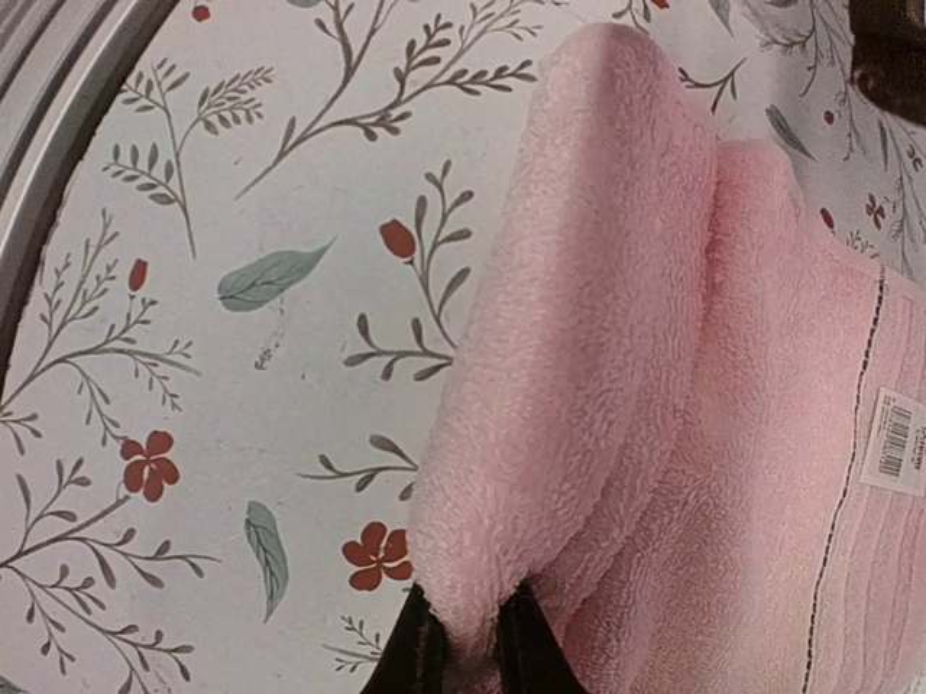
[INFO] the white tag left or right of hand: Right.
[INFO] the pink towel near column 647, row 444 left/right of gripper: Right.
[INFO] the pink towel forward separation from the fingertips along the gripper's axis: 2 centimetres.
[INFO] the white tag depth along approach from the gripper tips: 3 centimetres.
